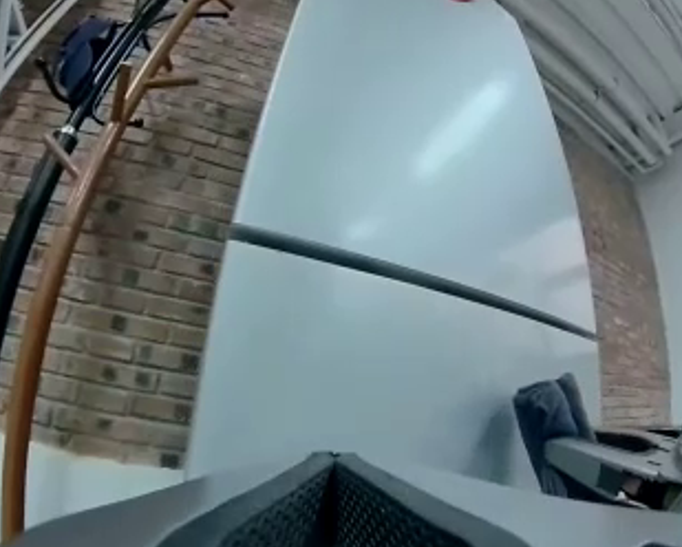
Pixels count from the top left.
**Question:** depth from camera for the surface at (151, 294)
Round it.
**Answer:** 74 cm.

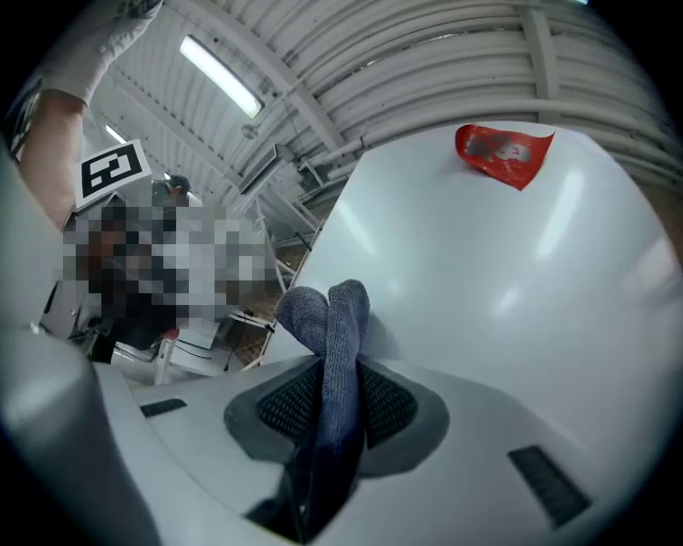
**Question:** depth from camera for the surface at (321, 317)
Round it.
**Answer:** 11 cm.

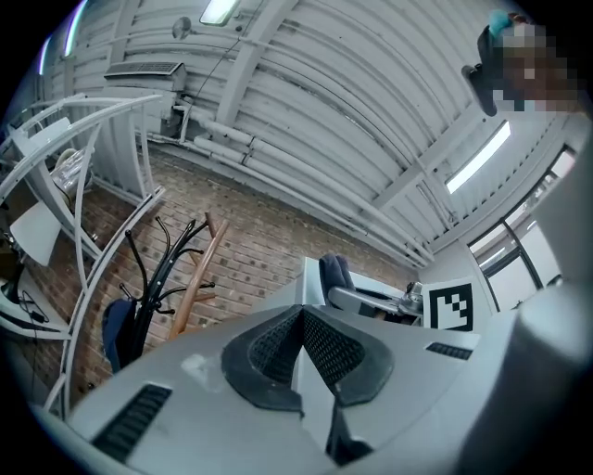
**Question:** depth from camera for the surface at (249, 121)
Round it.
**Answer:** 109 cm.

